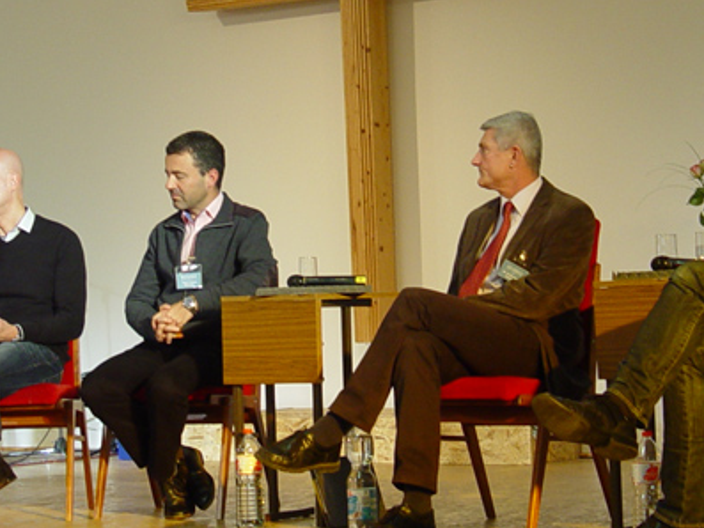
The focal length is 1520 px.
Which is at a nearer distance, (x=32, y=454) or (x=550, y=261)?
(x=550, y=261)

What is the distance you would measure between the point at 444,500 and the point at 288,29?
266cm

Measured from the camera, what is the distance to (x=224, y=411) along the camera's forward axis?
4.47 metres

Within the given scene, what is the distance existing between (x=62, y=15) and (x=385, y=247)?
7.16 feet

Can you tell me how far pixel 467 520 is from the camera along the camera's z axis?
4.28 meters

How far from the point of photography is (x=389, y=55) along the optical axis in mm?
6417

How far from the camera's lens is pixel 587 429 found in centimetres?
344

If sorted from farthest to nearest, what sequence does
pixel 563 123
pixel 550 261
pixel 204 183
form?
pixel 563 123 > pixel 204 183 > pixel 550 261

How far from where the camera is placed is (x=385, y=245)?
625cm

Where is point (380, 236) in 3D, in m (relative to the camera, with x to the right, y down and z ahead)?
(0.11, -0.11, 6.23)

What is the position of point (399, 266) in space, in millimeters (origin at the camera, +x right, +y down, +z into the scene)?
(200, 10, 6437)

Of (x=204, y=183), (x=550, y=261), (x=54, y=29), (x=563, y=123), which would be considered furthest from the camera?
(x=54, y=29)

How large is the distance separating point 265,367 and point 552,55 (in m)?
2.41

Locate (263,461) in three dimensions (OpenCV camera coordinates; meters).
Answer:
(-0.22, 0.49, 3.80)

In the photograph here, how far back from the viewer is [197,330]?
450 centimetres

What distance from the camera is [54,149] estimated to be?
7.34m

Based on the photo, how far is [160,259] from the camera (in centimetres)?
474

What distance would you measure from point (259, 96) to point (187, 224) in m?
2.14

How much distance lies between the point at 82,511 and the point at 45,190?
2.87 metres

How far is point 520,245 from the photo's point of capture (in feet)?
13.2

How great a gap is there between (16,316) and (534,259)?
1709 millimetres

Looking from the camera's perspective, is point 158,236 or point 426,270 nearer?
point 158,236

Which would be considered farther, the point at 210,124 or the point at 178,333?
the point at 210,124
